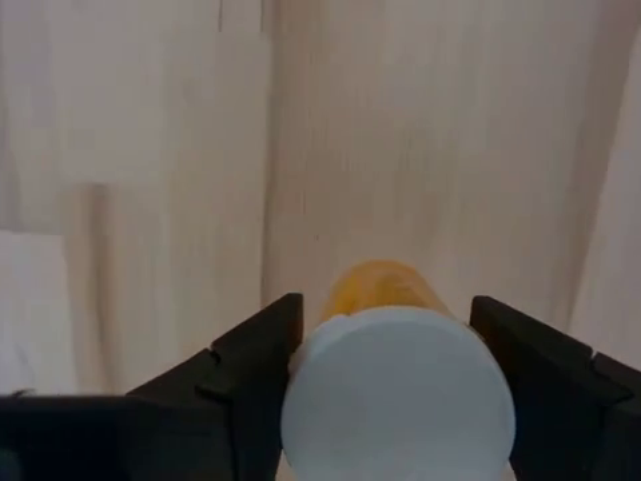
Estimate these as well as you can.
Please report the distance between the lens and the spot at column 123, row 36.
Options: 12.0 cm | 17.8 cm
17.8 cm

Estimate the distance that separates the spot at column 441, row 165 and the spot at column 123, row 36.
Options: 3.1 cm | 13.7 cm | 5.1 cm | 8.4 cm
13.7 cm

How much distance separates the camera from the spot at column 441, row 165?
Options: 17.3 cm | 40.5 cm | 26.5 cm
17.3 cm

How far back from the lens is the spot at column 187, row 333?
Options: 20.7 cm | 10.6 cm
20.7 cm

How far is the spot at column 226, row 357 from the spot at column 187, row 333?
Options: 3.4 cm | 6.9 cm | 14.4 cm
14.4 cm

